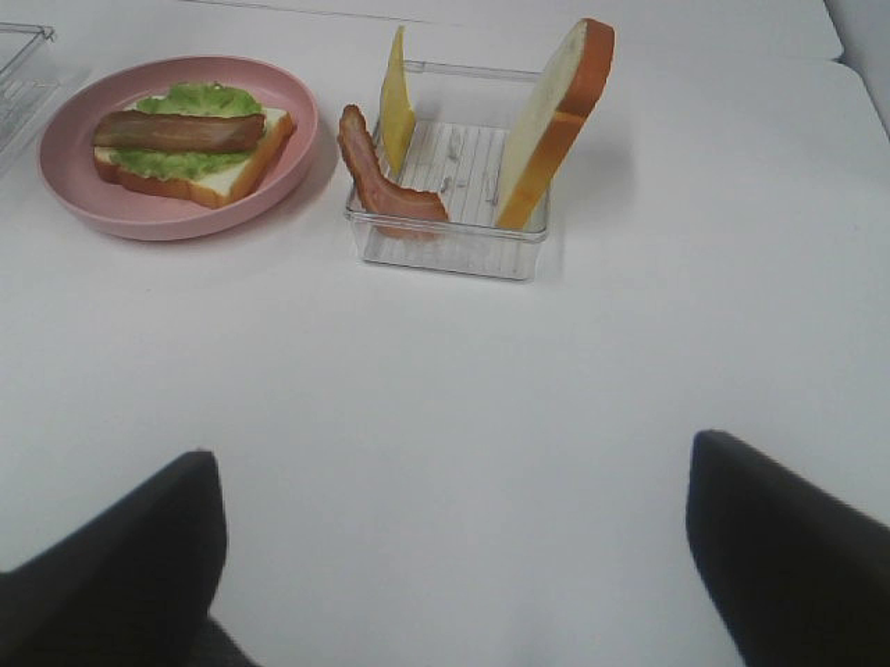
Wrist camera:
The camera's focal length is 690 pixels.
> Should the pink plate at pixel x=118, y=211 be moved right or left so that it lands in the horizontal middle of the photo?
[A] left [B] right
[B]
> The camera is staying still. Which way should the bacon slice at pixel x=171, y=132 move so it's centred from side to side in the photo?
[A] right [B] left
[A]
